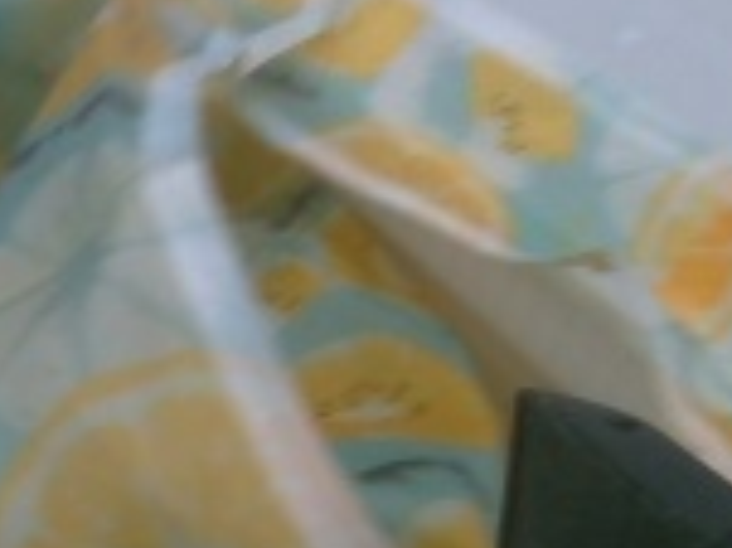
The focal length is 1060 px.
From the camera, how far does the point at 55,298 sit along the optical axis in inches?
6.00

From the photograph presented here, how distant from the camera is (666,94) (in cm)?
32.0

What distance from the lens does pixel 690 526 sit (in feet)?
0.257

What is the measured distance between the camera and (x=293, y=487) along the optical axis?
0.123 meters

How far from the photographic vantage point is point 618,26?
33.6cm

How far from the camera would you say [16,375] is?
0.487 ft
